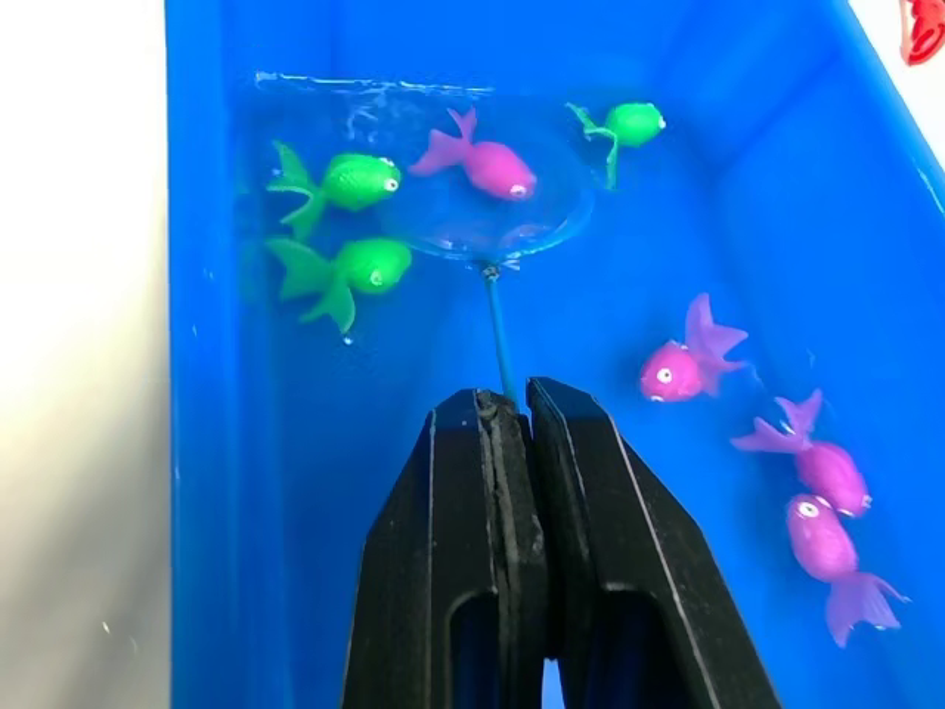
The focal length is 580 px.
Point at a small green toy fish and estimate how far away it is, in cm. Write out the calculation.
Position in the image: (359, 180)
Endpoints: (267, 188), (374, 203)
Apparent size = sqrt((374 - 267)**2 + (203 - 188)**2) = 108 px
True size ~ 3.2 cm
Depth = focal length * true size / apparent size = 580 * 3.2 / 108 = 17.2 cm
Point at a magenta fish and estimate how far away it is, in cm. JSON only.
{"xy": [829, 471], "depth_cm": 17.0}
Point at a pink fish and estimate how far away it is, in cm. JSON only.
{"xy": [496, 170], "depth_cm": 17.9}
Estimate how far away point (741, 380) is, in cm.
18.5
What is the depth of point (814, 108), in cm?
17.7
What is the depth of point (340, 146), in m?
0.18
